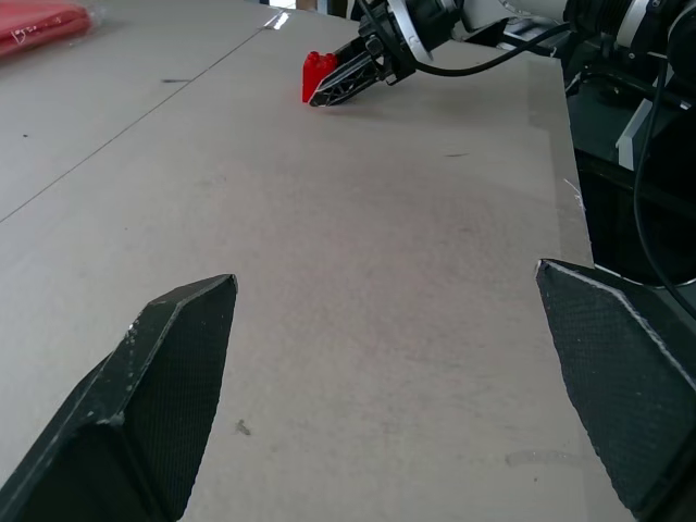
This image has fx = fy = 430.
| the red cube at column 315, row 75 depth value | 40.5 centimetres |
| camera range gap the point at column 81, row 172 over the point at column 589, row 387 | 25.6 centimetres |
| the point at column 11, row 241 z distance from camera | 27.8 centimetres |
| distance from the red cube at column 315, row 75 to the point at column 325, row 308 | 25.6 centimetres |
